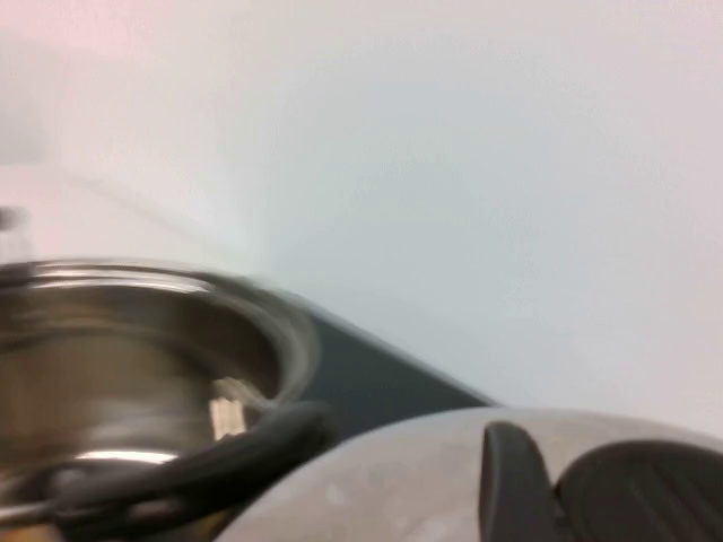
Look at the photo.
**What's the distance between pixel (x=388, y=320) and pixel (x=149, y=127)? Report lengths in cm.**
36.5 cm

**How far apart, point to point, are pixel (x=612, y=181) and pixel (x=292, y=258)? Report lengths in cm.**
32.2 cm

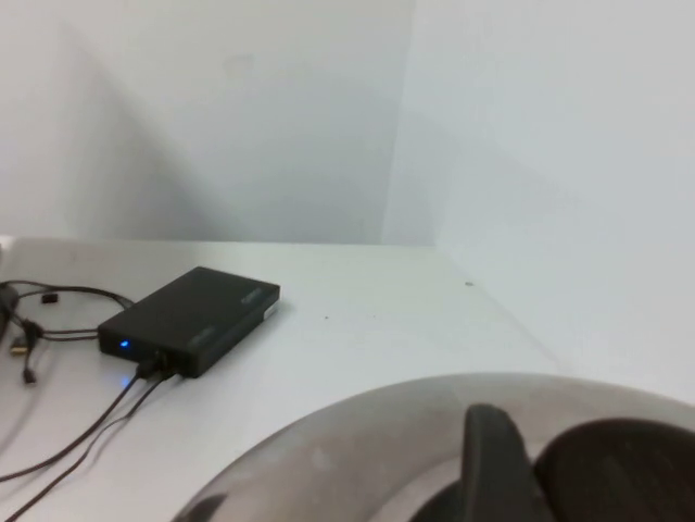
**What's the distance between pixel (x=222, y=420) and pixel (x=637, y=117)? Report lengths in cm.**
46.7 cm

**How far apart, point to point, are pixel (x=52, y=383) and pixel (x=187, y=88)? Report lengths in cm.**
55.5 cm

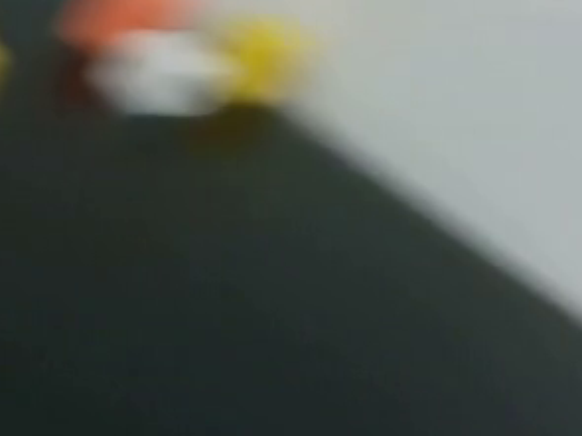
**What's the distance between pixel (x=338, y=289) and pixel (x=458, y=164)? Report lengths in cm.**
13.0 cm

**How far apart, point to point, are pixel (x=156, y=109) and pixel (x=452, y=419)? Report lengths in cm.**
20.9 cm

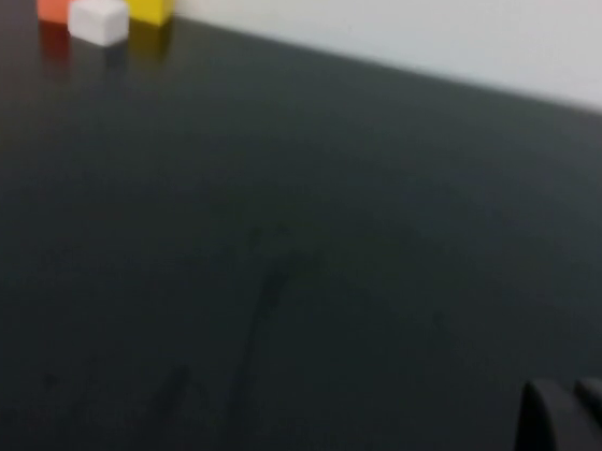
**What's the distance between pixel (x=1, y=140) and pixel (x=560, y=120)? Report lengths in cm.**
47.8 cm

**How far apart, point to point, are pixel (x=213, y=177) and pixel (x=554, y=316)? Report lengths in cm.**
22.7 cm

